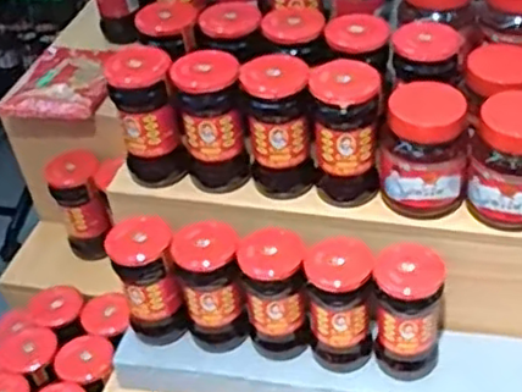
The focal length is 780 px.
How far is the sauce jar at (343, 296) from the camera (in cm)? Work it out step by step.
Endpoints: (338, 235), (338, 372)
Actual size: about 13.9 cm
Apparent size = 372 - 235 = 137 px
Depth = focal length * actual size / apparent size = 780 * 13.9 / 137 = 79.1 cm
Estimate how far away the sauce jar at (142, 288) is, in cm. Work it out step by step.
Endpoints: (135, 216), (157, 344)
Actual size: about 13.8 cm
Apparent size = sqrt((157 - 135)^2 + (344 - 216)^2) = 130 px
Depth = focal length * actual size / apparent size = 780 * 13.8 / 130 = 82.8 cm
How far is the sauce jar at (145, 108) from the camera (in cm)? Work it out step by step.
Endpoints: (134, 45), (156, 188)
Actual size: about 15.0 cm
Apparent size = sqrt((156 - 134)^2 + (188 - 45)^2) = 145 px
Depth = focal length * actual size / apparent size = 780 * 15.0 / 145 = 80.7 cm
